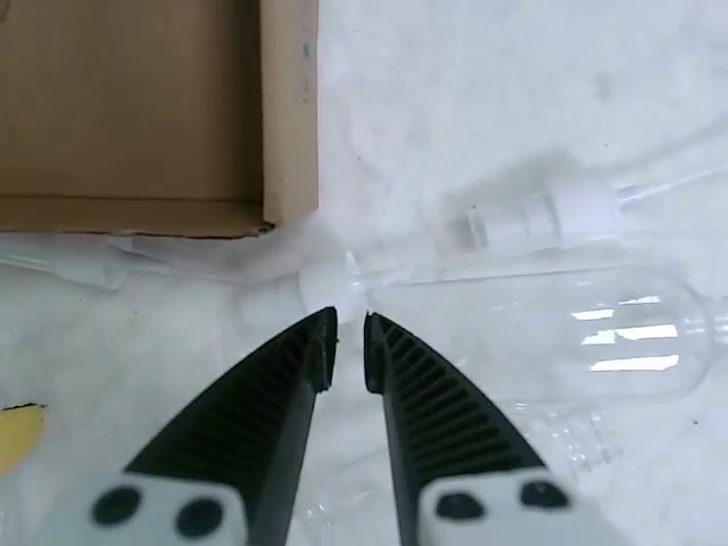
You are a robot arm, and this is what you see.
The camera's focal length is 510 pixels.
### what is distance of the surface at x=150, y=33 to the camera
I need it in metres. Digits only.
0.175

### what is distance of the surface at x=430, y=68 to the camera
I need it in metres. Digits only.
0.176

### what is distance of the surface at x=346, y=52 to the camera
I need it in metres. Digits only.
0.176

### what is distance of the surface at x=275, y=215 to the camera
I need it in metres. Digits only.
0.132

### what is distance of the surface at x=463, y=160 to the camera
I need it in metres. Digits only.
0.180

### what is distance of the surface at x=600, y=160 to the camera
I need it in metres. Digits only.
0.177

